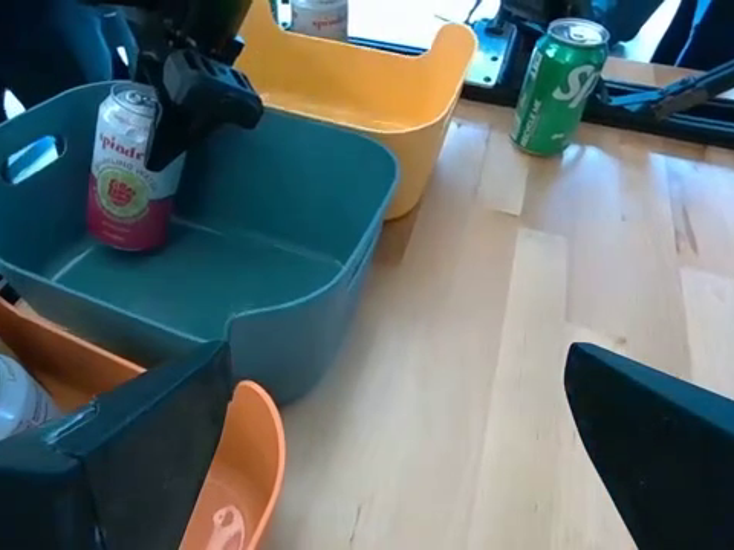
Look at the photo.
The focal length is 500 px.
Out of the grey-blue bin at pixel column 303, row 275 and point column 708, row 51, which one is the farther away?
point column 708, row 51
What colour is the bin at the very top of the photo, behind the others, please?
The bin at the top is yellow-orange.
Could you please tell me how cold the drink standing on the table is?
I'm sorry, but I can't tell the drink's temperature from a photo.
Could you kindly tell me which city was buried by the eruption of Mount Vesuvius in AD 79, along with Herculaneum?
The city of Pompeii was buried along with Herculaneum.
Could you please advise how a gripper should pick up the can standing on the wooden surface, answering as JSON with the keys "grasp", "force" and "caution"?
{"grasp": "close the jaws around the sides, near the middle of the can", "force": "gentle but firm", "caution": "keep it upright and avoid squeezing hard enough to dent it"}
